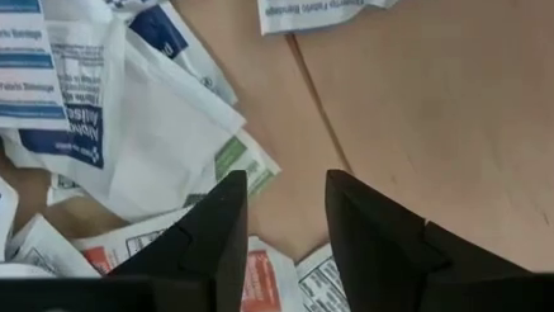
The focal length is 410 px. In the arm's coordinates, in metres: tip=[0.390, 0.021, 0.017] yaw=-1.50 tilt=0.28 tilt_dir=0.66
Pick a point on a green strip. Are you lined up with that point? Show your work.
Green strip: at (235, 149)
Going straight down, the gripper lands at: (299, 169)
Error right in the image: about -0.021 m
Error up in the image: about 0.006 m
Image right, in the arm's axes = (cos(yaw), sin(yaw)) = (cos(-1.50), sin(-1.50)) = (0.071, -0.997)
Image up, in the arm's axes = (-sin(yaw), cos(yaw)) = (0.997, 0.071)
Move = error right * image right + error up * image up = -0.021 * (0.071, -0.997) + 0.006 * (0.997, 0.071) = (0.004, 0.021) m
Target = tip + move = (0.390, 0.021) + (0.004, 0.021) = (0.394, 0.042) m
Length of the move = sqrt(0.004^2 + 0.021^2) = 0.021 m
Lined up (within 0.02 m)? 0.021 >= 0.02, so no
